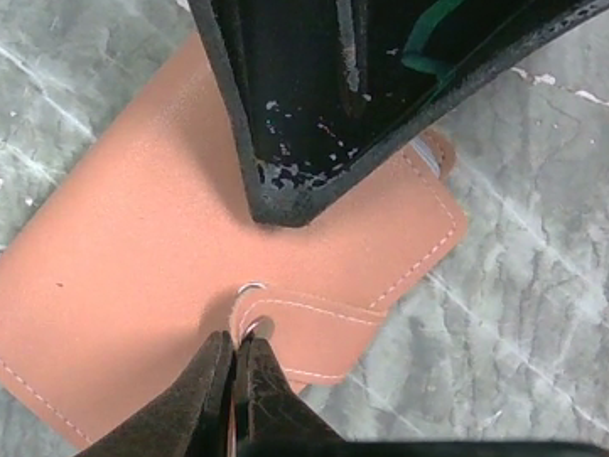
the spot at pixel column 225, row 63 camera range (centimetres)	11.3
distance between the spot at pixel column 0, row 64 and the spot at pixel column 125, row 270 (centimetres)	5.7
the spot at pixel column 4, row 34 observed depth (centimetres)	15.1
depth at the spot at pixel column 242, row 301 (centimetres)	14.8
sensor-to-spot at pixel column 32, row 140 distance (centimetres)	15.5
